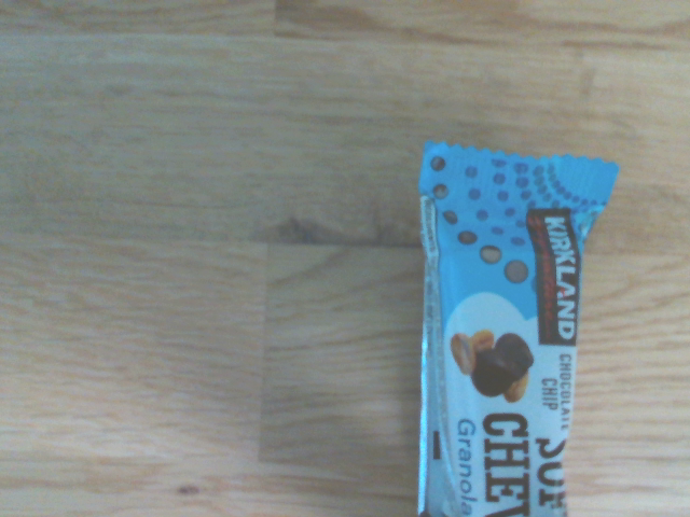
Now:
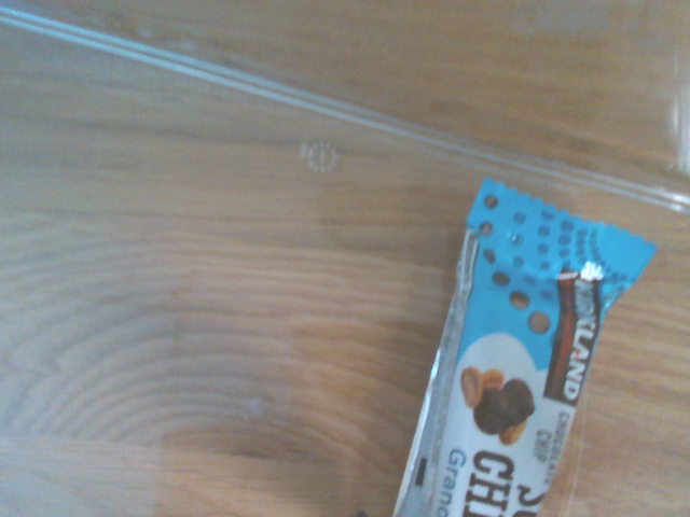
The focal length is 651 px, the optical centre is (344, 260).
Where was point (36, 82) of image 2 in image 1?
out of view
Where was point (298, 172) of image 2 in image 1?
out of view
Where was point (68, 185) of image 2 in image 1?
out of view
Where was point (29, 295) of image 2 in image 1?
out of view
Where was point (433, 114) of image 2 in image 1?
out of view
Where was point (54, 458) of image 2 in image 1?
out of view
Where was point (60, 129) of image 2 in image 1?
out of view
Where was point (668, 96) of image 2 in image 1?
out of view
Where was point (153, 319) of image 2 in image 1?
out of view
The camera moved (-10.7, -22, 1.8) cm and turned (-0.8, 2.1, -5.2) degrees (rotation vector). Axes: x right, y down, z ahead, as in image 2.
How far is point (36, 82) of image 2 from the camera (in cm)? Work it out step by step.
Same point in image 1: out of view, so can't triangulate
Depth ≈ 16.9 cm
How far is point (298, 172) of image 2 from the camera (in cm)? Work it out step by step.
Same point in image 1: out of view, so can't triangulate
Depth ≈ 17.2 cm
